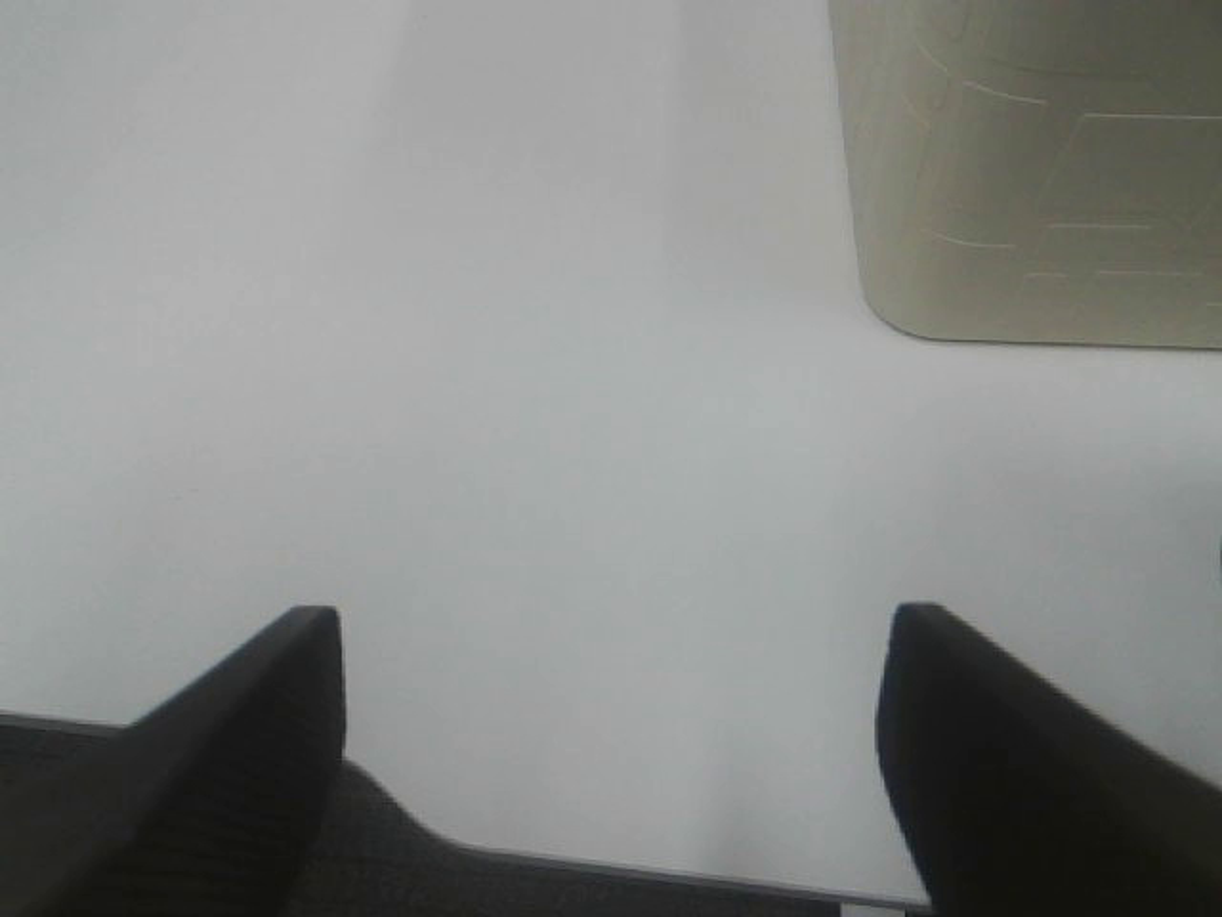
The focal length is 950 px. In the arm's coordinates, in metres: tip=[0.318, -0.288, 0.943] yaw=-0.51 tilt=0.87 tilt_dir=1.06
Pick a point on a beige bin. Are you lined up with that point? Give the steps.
Beige bin: at (1032, 191)
Where the gripper would land, going straight down: (593, 842)
Offset right in the picture: about 0.151 m
Offset up in the picture: about 0.200 m
Picture right, in the arm's axes = (cos(yaw), sin(yaw)) = (cos(-0.51), sin(-0.51)) = (0.873, -0.488)
Picture up, in the arm's axes = (-sin(yaw), cos(yaw)) = (0.488, 0.873)
Move = offset right * picture right + offset up * picture up = 0.151 * (0.873, -0.488) + 0.200 * (0.488, 0.873) = (0.229, 0.101) m
Goal = tip + move = (0.318, -0.288) + (0.229, 0.101) = (0.547, -0.187) m
Length of the move = sqrt(0.229^2 + 0.101^2) = 0.250 m
Lined up (within 0.02 m)? 0.250 >= 0.02, so no
